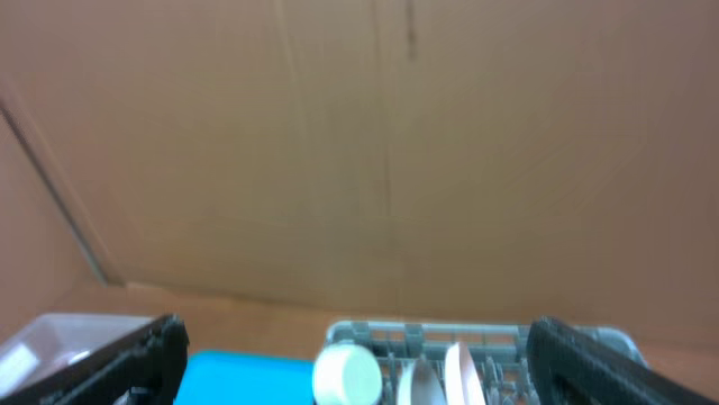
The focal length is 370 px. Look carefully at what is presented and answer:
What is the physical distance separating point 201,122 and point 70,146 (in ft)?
1.28

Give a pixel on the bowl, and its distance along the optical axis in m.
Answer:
(345, 372), 0.543 m

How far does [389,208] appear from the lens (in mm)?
664

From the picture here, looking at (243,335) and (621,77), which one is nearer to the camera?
(621,77)

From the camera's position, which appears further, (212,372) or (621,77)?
(212,372)

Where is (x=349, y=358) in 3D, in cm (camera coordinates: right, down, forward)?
(-0.9, 24.3, 56.3)

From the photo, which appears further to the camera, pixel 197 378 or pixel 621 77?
pixel 197 378

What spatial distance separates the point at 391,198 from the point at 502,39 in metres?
0.30

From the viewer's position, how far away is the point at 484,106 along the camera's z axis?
0.54 m

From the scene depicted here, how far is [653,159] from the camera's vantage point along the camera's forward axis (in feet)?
1.69

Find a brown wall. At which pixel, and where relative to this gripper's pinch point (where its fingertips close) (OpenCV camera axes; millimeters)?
[371, 146], offset (26, -125, 518)

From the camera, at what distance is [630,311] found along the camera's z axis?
0.64 meters

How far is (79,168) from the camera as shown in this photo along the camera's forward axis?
0.85 meters

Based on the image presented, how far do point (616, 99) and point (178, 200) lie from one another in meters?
0.82

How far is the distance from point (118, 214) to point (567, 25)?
0.99 metres

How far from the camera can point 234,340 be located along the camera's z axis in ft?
2.59

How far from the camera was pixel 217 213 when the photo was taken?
0.79 m

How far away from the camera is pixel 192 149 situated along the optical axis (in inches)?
28.25

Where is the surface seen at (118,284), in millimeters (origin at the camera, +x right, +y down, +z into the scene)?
(-672, 235, 1022)
